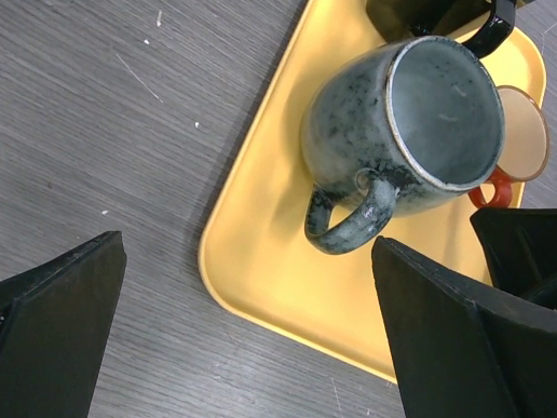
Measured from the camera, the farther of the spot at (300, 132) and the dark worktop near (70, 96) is the spot at (300, 132).
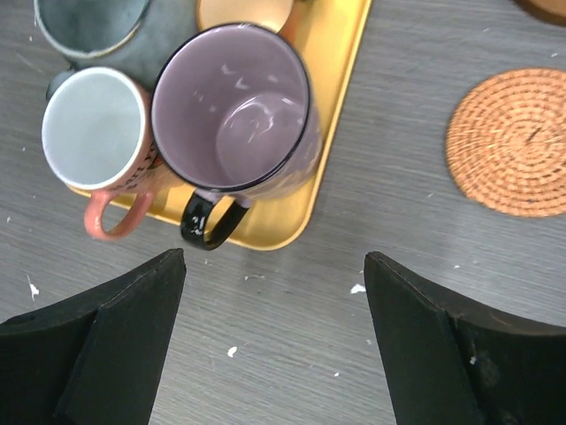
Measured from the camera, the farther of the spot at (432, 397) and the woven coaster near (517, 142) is the woven coaster near (517, 142).
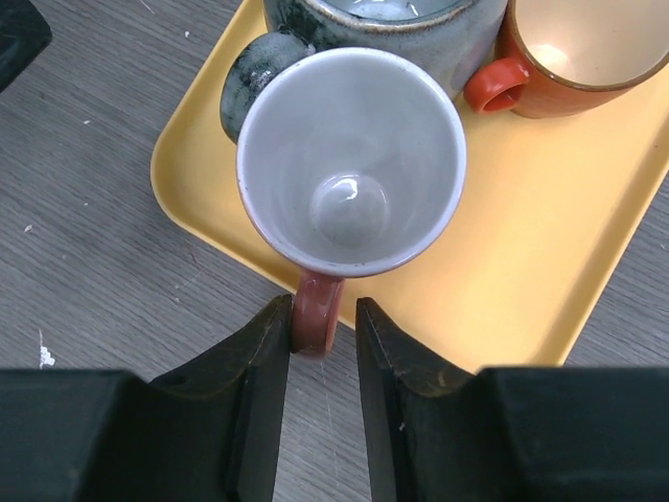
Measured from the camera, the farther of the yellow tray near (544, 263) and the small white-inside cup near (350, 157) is the yellow tray.
